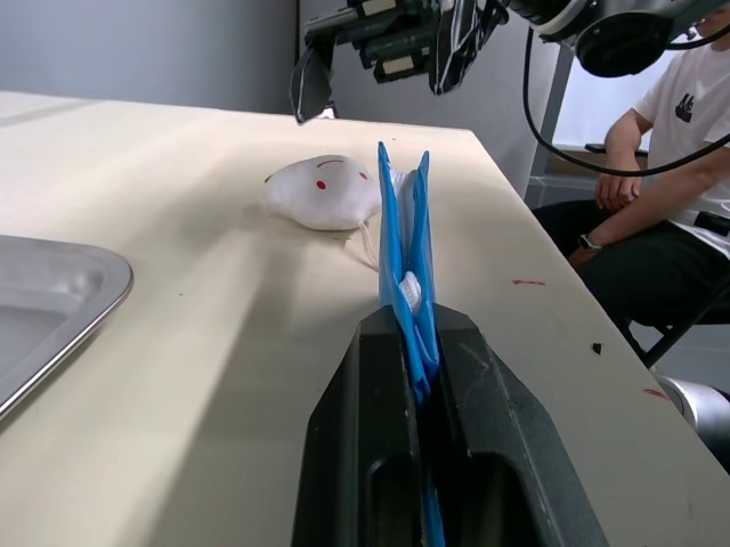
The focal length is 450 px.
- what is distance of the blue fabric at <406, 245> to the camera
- About 10.1 cm.
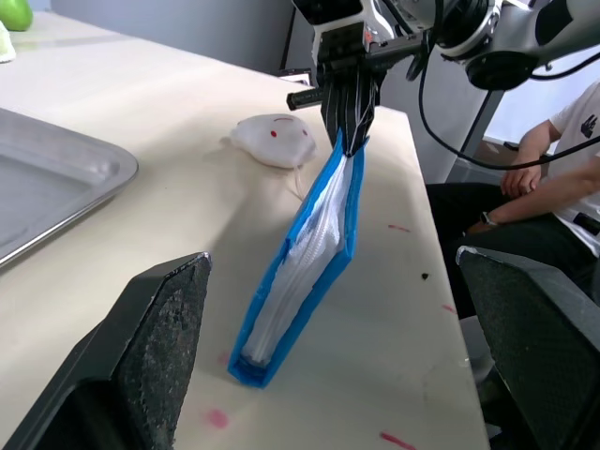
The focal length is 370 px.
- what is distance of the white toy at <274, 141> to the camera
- About 37.3 cm.
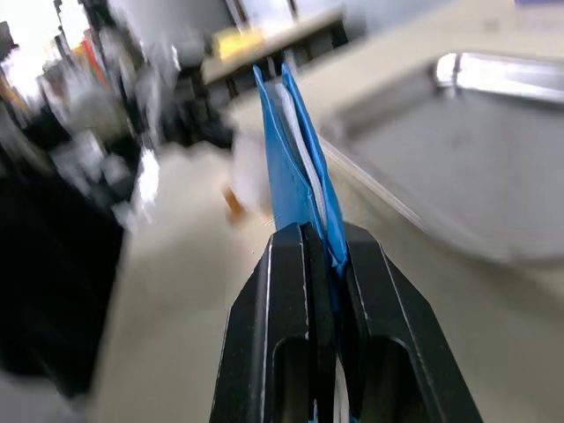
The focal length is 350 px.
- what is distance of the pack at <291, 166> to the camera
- About 10.3 cm.
